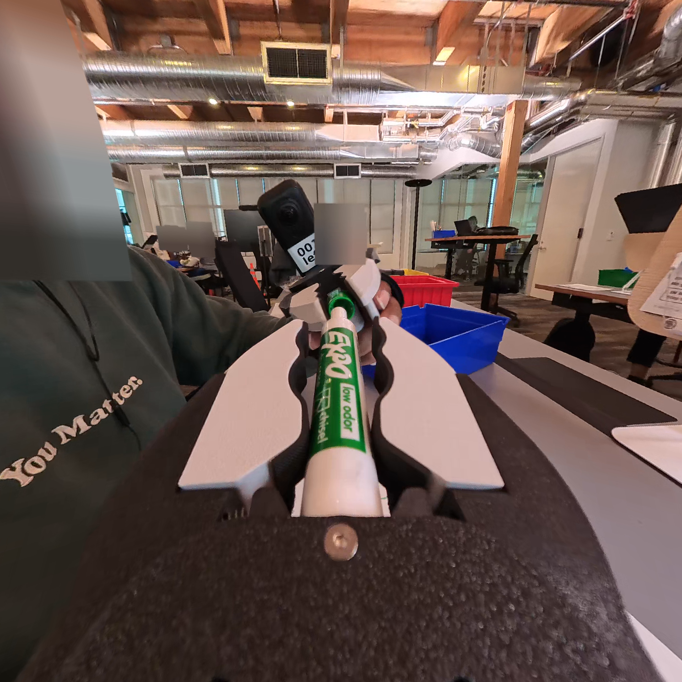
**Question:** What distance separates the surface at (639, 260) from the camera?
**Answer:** ~169.8 cm.

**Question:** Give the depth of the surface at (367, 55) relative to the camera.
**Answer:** ~339.4 cm.

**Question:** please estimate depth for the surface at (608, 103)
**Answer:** ~327.5 cm.

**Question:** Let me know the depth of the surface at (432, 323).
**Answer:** ~74.3 cm.

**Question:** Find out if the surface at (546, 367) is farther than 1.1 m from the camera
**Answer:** No.

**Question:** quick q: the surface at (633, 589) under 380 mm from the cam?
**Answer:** Yes.

